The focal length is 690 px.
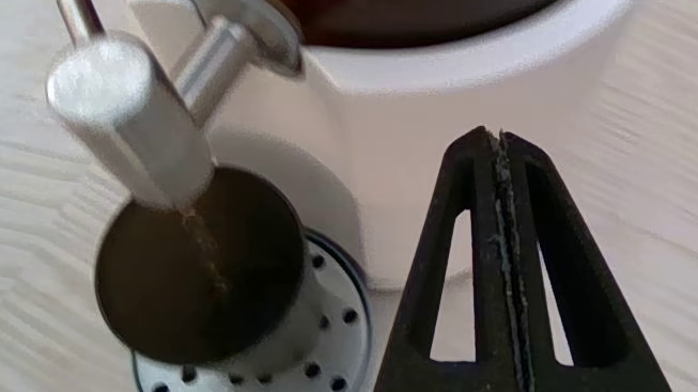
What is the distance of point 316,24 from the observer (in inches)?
7.51

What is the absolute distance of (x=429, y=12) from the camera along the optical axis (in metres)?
0.185

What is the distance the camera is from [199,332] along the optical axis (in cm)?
24.7

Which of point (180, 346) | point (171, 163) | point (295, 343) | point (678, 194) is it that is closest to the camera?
point (171, 163)

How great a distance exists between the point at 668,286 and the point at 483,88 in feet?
0.817

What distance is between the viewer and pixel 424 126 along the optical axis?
215 mm

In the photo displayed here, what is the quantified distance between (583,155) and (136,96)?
0.333m

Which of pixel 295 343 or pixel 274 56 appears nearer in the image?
pixel 274 56

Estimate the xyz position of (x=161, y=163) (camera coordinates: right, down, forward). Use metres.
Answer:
(-0.046, -0.008, 0.178)

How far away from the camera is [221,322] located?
0.247 metres

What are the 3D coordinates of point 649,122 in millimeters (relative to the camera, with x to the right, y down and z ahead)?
(195, -48, 429)

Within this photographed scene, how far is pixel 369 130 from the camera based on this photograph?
0.222 meters

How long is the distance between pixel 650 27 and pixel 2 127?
434 millimetres

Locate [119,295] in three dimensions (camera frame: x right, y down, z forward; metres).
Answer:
(-0.080, 0.035, 0.254)

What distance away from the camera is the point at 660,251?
390 millimetres

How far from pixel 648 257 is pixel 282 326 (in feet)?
0.784

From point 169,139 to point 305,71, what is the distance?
0.159ft

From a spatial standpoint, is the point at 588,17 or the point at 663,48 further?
the point at 663,48

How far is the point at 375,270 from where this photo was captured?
36.0cm

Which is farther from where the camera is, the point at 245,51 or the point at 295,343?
the point at 295,343

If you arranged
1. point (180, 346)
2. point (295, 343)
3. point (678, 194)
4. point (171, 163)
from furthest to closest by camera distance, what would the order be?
1. point (678, 194)
2. point (295, 343)
3. point (180, 346)
4. point (171, 163)

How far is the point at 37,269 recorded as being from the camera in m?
0.428

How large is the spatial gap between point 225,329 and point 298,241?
0.039m
